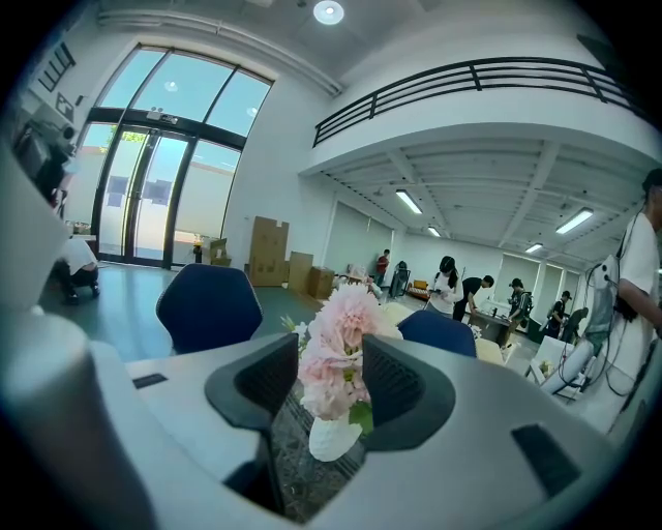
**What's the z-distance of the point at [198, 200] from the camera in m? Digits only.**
2.32

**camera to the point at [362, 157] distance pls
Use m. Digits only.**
2.44

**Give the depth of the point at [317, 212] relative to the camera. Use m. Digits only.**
3.58

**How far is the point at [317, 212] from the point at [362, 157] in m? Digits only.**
1.60

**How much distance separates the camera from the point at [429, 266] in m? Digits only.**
5.30

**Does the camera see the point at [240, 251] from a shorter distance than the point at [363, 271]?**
Yes.

